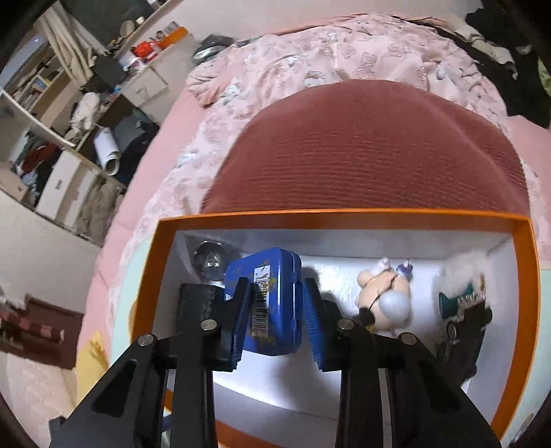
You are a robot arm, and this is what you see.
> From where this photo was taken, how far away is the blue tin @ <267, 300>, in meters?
Roughly 0.109m.
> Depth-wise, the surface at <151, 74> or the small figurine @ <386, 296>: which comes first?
The small figurine @ <386, 296> is closest.
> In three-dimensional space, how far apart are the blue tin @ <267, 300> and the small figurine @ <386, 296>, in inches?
2.5in
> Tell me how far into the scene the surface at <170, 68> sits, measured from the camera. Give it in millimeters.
It's about 786mm away.
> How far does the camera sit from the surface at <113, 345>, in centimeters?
21.4cm, roughly.
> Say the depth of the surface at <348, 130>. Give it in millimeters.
The depth is 130mm.
